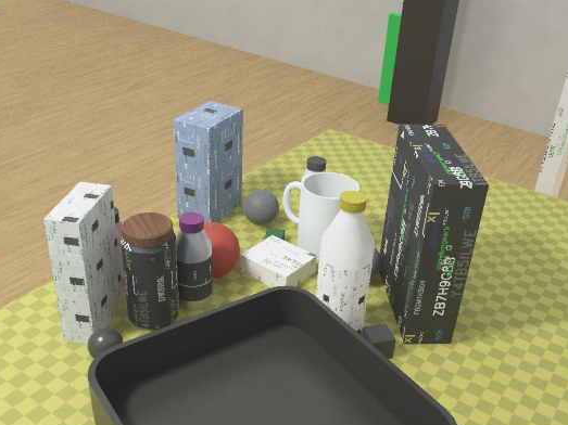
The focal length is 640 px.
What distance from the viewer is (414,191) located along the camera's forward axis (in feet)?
2.453

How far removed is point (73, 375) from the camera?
0.713m

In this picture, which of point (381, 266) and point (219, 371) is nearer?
point (219, 371)

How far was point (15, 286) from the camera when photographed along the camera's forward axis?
6.336 ft

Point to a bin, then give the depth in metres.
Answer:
(266, 402), 0.687 metres

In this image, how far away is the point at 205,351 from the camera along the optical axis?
0.747 metres

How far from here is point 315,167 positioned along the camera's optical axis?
38.53 inches

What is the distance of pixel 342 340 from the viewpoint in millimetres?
726

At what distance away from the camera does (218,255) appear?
2.765ft

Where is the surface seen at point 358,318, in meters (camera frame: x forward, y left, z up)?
(0.762, -0.090, -0.127)

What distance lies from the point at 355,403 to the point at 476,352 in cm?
18.3

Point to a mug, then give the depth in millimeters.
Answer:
(316,206), 899 millimeters

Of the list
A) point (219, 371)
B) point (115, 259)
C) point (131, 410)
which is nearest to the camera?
point (131, 410)

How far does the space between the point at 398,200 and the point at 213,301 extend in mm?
276

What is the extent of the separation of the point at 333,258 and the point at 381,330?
0.383 feet

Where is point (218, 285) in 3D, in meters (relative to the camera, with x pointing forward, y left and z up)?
(0.872, 0.089, -0.100)

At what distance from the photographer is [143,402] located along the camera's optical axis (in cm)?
67.9

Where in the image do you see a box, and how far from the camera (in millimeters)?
[209, 161], 941 millimeters

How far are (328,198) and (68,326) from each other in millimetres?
376
